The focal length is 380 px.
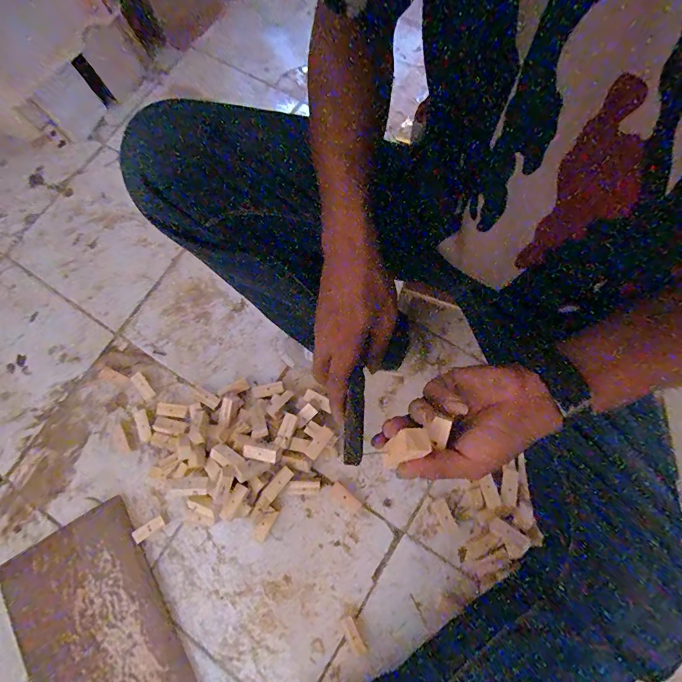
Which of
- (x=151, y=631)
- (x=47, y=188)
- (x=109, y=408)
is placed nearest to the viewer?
(x=151, y=631)

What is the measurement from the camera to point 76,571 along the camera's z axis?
1.879 ft

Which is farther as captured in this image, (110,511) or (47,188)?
(47,188)

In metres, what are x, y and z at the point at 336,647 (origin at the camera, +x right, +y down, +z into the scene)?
(-0.007, 0.440, 0.538)

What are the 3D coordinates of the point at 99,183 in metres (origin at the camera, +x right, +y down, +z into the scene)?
(-0.493, -0.320, 0.774)

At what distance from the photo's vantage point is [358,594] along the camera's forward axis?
1.828 feet

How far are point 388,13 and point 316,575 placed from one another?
668 mm

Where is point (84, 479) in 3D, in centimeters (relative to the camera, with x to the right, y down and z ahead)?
(-42.1, 22.7, 62.1)

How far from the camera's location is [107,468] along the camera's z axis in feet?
2.05

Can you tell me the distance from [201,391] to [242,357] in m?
0.09

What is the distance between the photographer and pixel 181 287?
0.71 meters

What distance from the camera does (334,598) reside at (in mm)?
557

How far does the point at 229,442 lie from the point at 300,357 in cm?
17.2

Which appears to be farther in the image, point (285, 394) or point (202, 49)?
point (202, 49)

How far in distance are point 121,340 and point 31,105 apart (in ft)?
1.56

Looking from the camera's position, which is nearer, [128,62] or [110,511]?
[110,511]

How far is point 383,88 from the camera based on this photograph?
33.1 cm

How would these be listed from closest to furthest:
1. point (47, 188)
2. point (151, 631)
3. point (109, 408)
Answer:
point (151, 631)
point (109, 408)
point (47, 188)

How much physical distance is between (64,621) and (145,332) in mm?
451

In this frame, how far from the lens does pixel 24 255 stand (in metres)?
0.74

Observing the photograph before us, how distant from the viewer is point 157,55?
32.36 inches

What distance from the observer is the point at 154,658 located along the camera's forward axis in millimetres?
536

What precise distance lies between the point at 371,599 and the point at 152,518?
36.0 centimetres
